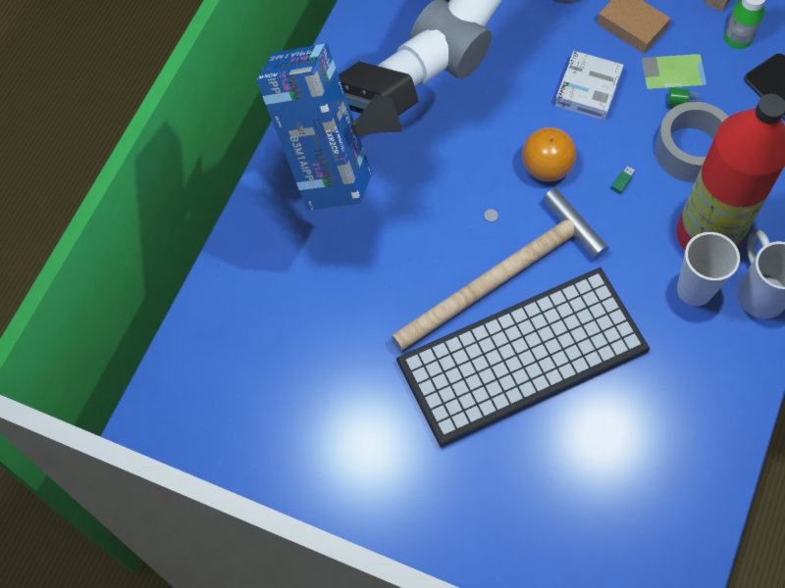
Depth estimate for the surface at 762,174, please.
1.33 metres.
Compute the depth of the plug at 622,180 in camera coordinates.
1.58 metres.
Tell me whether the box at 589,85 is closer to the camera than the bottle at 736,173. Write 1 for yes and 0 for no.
0
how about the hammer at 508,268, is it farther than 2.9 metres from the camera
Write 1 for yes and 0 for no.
0
